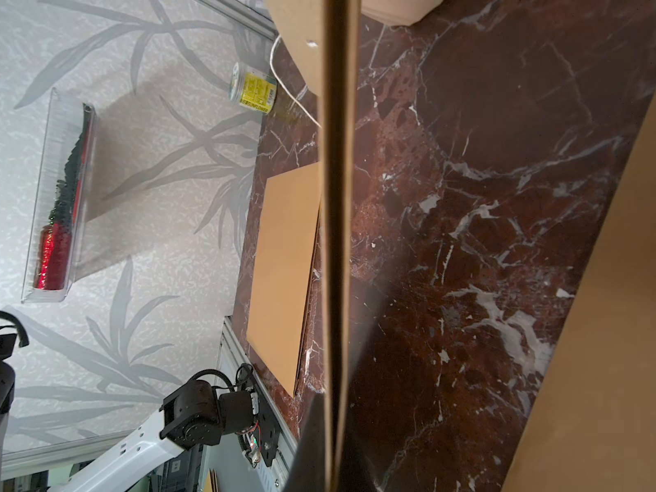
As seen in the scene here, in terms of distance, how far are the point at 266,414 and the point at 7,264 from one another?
23.07 inches

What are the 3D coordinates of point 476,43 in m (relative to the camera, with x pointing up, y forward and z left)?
(0.159, 0.235, -0.125)

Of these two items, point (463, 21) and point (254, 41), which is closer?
point (463, 21)

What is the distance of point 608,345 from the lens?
0.488 feet

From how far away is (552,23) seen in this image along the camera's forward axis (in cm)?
19.0

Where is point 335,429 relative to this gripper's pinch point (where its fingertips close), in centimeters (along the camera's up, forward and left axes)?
(0.5, -2.0, -0.2)

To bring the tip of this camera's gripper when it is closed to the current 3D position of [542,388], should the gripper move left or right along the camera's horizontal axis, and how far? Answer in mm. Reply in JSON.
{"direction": "right", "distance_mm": 132}

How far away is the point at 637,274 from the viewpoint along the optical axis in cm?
14.2

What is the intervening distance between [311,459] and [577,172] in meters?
0.208

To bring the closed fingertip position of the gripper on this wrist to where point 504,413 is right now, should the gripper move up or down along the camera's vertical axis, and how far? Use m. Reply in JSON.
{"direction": "down", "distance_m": 0.055}

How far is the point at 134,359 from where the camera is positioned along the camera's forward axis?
690mm

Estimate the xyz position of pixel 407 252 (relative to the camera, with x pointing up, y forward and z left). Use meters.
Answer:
(-0.006, 0.272, -0.077)

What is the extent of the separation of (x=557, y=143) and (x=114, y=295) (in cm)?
81.8

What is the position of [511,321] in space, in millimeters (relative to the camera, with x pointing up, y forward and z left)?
(-49, 190, -126)

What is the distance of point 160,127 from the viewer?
639 mm

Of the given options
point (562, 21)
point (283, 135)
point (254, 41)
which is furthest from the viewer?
point (254, 41)

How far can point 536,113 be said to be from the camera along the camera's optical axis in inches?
7.57

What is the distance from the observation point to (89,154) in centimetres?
52.8

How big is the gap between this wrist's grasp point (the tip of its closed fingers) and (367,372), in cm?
22.0

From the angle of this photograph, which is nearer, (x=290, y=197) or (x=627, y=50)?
(x=627, y=50)

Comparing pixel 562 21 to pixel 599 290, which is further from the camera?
pixel 562 21

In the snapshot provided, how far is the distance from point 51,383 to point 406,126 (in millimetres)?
870

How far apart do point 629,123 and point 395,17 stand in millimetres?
223

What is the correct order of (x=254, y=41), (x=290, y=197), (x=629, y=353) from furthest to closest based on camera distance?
(x=254, y=41)
(x=290, y=197)
(x=629, y=353)

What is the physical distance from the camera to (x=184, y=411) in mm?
432

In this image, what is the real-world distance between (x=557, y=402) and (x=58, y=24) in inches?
34.94

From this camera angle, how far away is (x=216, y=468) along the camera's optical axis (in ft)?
2.269
